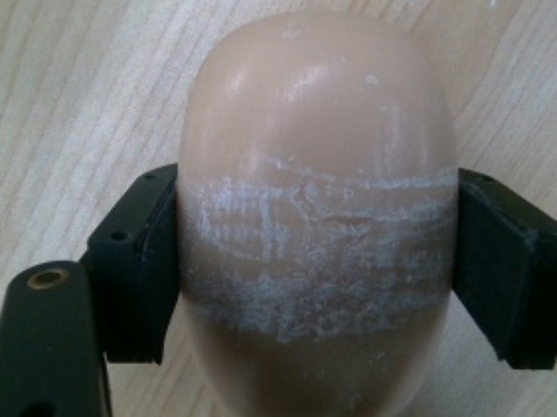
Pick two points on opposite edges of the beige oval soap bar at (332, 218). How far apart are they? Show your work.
Actual size ~ 4.8 cm
Endpoints: (180, 218), (455, 218)
Size in the image = 455 - 180 = 275 px
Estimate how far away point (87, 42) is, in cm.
10.5
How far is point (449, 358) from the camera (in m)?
0.122
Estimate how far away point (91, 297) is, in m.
0.062
